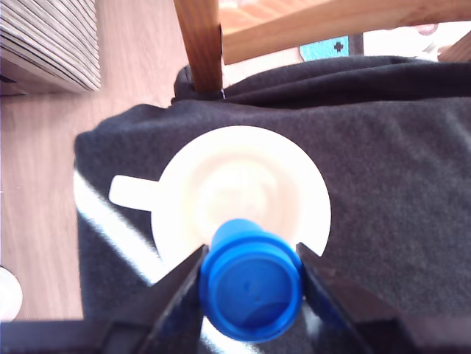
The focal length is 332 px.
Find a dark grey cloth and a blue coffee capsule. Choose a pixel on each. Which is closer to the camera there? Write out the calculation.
Dark grey cloth: at (383, 162), depth ≈ 23.5 cm
Blue coffee capsule: at (251, 282), depth ≈ 9.7 cm
Comparison: 9.7 < 23.5
Answer: blue coffee capsule
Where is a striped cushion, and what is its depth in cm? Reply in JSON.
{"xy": [47, 37], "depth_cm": 57.8}
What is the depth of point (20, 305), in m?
0.788
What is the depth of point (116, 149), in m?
0.233
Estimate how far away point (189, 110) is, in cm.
26.4
